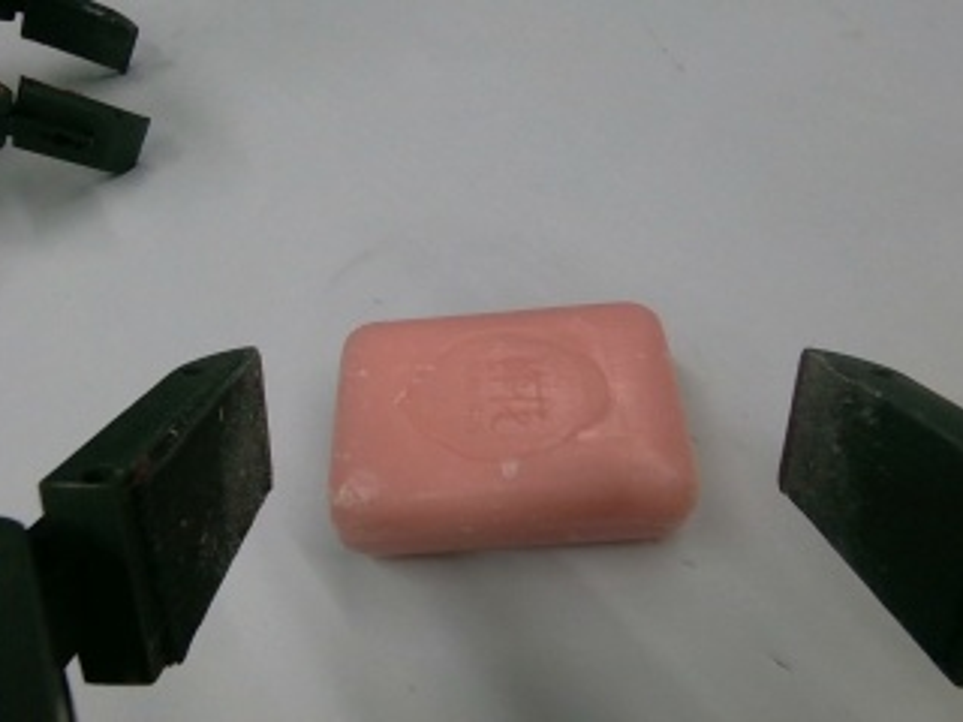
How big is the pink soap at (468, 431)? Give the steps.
True span ≈ 7.5 cm
Opposite edges: (335, 440), (683, 418)
Span in pixels = √((683 − 335)² + (440 − 418)²) = 349 px
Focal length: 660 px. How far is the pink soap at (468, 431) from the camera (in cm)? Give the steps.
Distance = focal length × true span / span in pixels = 660 × 7.5 / 349 = 14.2 cm
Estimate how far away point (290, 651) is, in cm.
14.3
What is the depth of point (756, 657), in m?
0.134
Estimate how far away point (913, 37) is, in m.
0.248
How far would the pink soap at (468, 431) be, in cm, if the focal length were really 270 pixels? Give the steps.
Distance = focal length × true span / span in pixels = 270 × 7.5 / 349 = 5.8 cm
